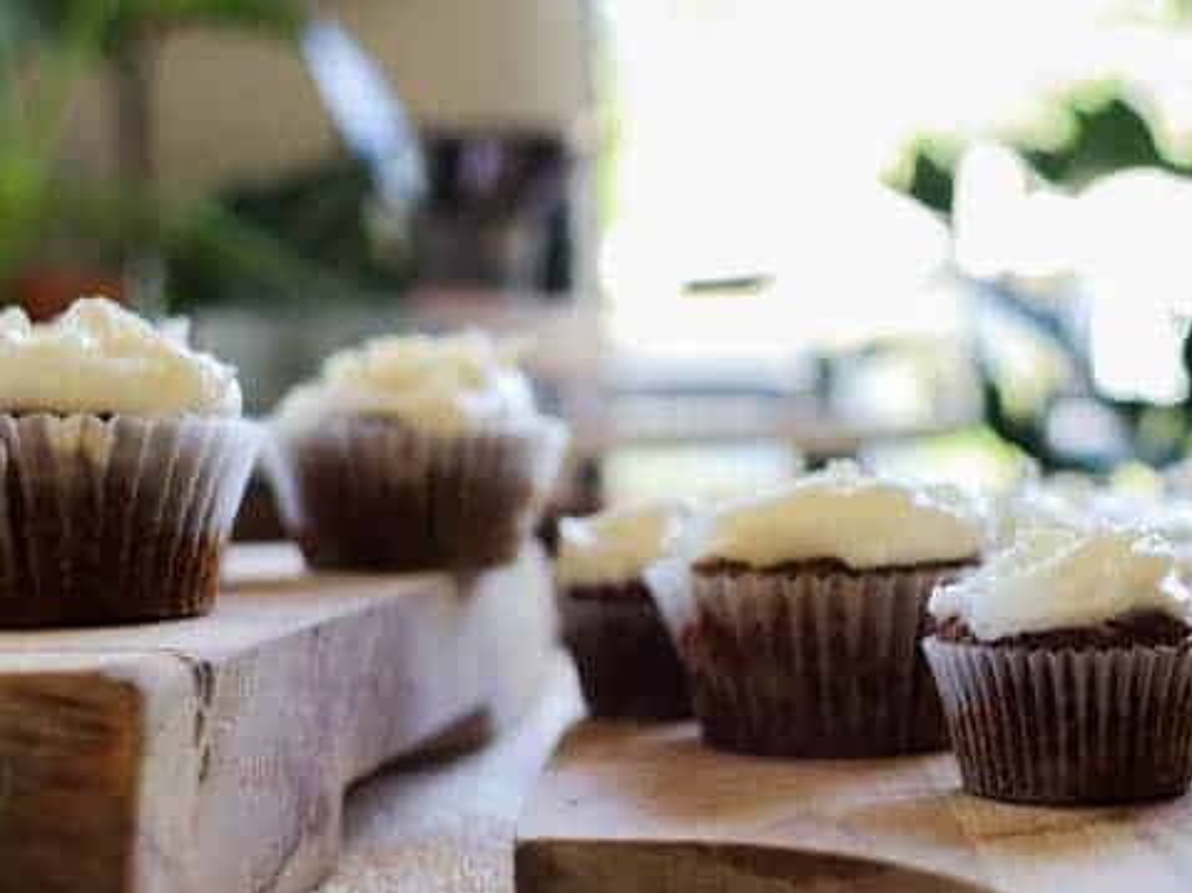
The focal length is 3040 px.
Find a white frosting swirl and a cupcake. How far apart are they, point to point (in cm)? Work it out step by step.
White frosting swirl: pixel (842, 523), depth ≈ 65.7 cm
Cupcake: pixel (817, 613), depth ≈ 65.2 cm
Offset in the image plane ≈ 2.0 cm
Depth offset = 65.7 - 65.2 = 0.5 cm
Distance = sqrt(offset in the image plane^2 + depth offset^2) = sqrt(2.0^2 + 0.5^2) = 2.1 cm
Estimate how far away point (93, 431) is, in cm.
59.1
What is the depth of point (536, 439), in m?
0.765
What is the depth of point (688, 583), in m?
0.665
